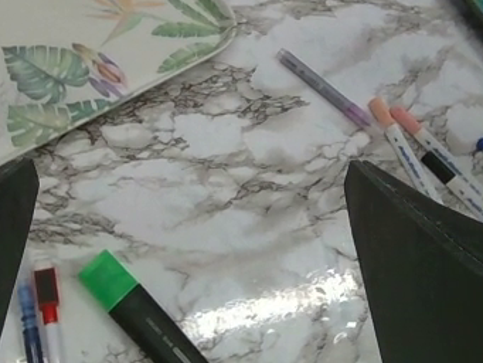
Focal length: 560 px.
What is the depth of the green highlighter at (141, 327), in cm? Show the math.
True size ≈ 2.6 cm
Edges: (130, 338), (162, 309)
Size in pixels = sqrt((162 - 130)^2 + (338 - 309)^2) = 43 px
Depth = focal length * true size / size in pixels = 560 * 2.6 / 43 = 33.9 cm
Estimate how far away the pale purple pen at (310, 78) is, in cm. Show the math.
True size ≈ 10.5 cm
Edges: (278, 53), (370, 125)
Size in pixels = sqrt((370 - 278)^2 + (125 - 53)^2) = 117 px
Depth = focal length * true size / size in pixels = 560 * 10.5 / 117 = 50.3 cm
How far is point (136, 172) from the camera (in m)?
0.42
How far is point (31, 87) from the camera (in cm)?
42.8
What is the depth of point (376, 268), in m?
0.12
